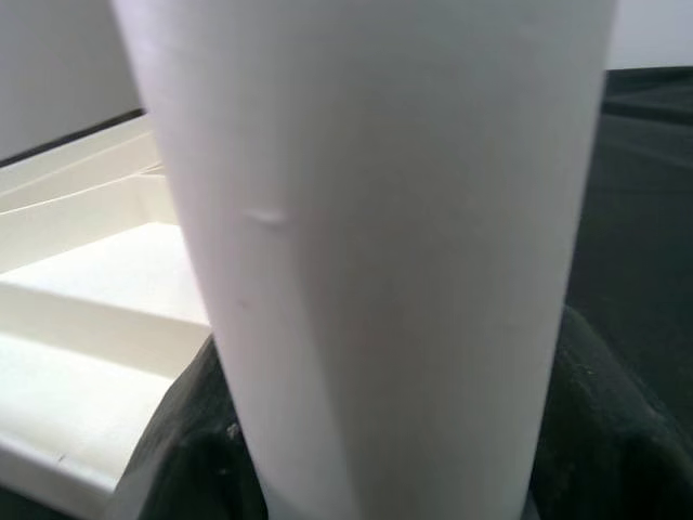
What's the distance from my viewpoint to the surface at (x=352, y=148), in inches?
~1.8 inches.
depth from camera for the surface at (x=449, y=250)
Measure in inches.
~2.0 inches.
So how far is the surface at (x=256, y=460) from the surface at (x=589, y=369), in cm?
~4.9 centimeters.
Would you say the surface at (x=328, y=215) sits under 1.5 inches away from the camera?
No.
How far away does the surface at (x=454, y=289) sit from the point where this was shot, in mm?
~53 millimeters.
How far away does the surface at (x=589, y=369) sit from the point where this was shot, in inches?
~2.4 inches.
